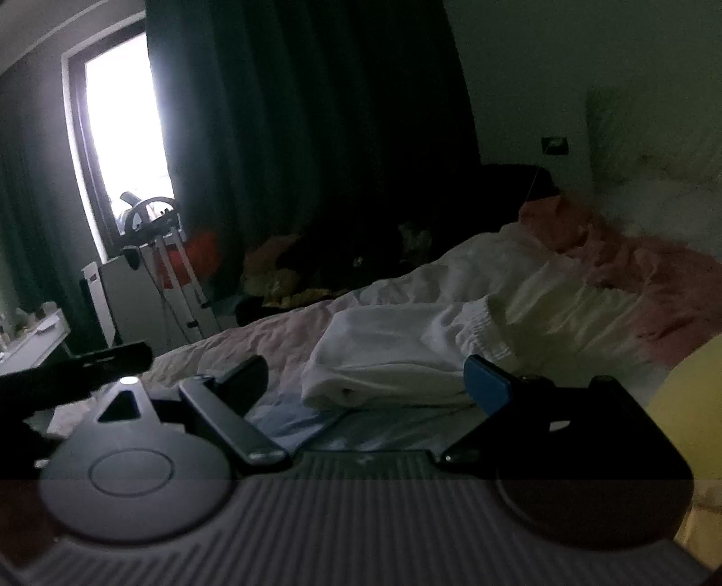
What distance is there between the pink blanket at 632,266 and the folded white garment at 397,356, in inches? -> approximately 22.9 in
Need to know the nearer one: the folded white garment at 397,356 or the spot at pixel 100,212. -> the folded white garment at 397,356
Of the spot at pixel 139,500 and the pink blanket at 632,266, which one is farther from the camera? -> the pink blanket at 632,266
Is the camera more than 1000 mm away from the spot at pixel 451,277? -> no
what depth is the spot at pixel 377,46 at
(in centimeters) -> approximately 168.3 cm
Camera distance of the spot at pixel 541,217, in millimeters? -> approximately 817 mm
